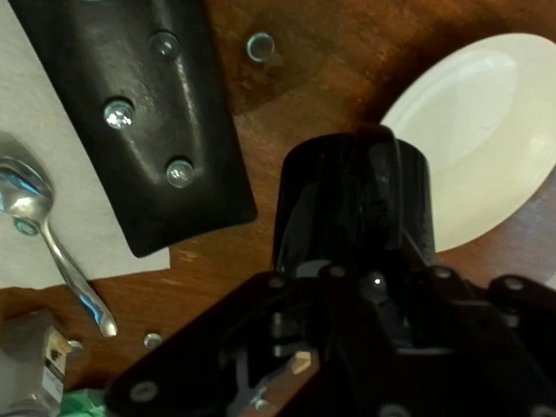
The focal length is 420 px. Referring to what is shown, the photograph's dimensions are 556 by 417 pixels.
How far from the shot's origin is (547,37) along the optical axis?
36.3 centimetres

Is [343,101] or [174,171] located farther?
[343,101]

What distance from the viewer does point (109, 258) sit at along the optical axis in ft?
1.177

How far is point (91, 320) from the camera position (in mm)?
395

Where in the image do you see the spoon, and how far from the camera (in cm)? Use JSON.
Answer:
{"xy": [19, 194], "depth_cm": 28.7}

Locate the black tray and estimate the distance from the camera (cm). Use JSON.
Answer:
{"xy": [145, 145], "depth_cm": 28.5}

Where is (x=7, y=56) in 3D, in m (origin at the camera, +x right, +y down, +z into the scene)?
(-0.160, -0.090, 0.256)

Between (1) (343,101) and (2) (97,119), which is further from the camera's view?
(1) (343,101)

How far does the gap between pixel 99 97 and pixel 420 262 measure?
0.715 ft

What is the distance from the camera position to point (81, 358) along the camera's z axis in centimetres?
41.9

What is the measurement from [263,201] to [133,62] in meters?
0.161

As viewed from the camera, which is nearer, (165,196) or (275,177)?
(165,196)

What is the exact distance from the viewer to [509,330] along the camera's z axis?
9.4 centimetres

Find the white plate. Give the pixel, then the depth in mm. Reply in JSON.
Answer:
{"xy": [483, 142], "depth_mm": 400}

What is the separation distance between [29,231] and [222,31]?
20.0 cm

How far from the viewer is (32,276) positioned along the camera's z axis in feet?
1.129

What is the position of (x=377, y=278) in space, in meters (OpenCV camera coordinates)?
(0.033, 0.023, 0.142)

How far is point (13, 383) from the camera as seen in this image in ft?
1.031

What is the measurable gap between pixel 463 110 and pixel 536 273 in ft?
1.163

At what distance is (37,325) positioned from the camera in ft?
1.168
